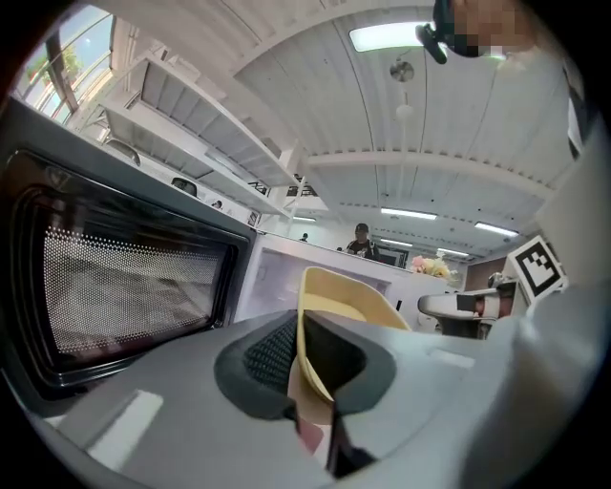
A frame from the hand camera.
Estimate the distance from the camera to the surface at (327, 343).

Around 0.08 m

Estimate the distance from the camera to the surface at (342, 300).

Around 0.19 m

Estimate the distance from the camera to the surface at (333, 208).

Around 4.06 m

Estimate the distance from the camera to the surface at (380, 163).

Around 1.91 m

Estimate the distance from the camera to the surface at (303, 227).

Around 4.99 m

